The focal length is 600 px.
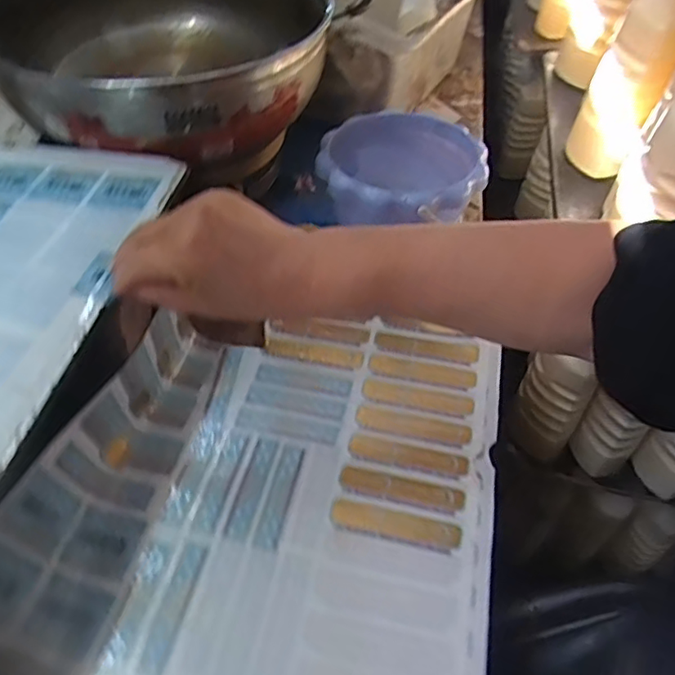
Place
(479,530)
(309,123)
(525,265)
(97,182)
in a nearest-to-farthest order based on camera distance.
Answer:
1. (525,265)
2. (479,530)
3. (97,182)
4. (309,123)

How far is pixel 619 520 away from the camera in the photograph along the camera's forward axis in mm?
834

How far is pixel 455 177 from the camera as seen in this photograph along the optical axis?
58.0 centimetres

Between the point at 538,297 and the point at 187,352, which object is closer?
the point at 538,297

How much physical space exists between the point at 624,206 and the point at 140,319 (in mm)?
399

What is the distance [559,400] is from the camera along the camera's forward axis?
2.223ft

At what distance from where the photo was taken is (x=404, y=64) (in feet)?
2.277

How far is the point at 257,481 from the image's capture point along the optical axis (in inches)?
17.83

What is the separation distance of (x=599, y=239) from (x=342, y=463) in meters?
0.242

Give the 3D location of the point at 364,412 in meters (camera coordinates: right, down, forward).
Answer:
(0.022, 0.061, 0.490)

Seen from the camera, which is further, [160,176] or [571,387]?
[571,387]

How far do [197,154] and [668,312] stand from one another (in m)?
0.382

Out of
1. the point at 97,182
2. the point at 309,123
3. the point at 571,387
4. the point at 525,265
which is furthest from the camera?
the point at 309,123

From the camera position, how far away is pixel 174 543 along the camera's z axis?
0.420 metres

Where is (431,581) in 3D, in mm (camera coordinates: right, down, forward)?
(63, 165, 405)

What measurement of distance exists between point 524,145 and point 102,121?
0.922 m

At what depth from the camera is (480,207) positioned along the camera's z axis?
0.677 meters

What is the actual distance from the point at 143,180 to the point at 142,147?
4.4 centimetres

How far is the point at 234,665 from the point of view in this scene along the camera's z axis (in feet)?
1.216

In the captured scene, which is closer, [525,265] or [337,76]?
[525,265]

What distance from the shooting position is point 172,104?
48.5 centimetres

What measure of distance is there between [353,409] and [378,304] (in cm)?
13.5

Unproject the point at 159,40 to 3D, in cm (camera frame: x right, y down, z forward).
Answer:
(-21.3, -35.6, 71.8)
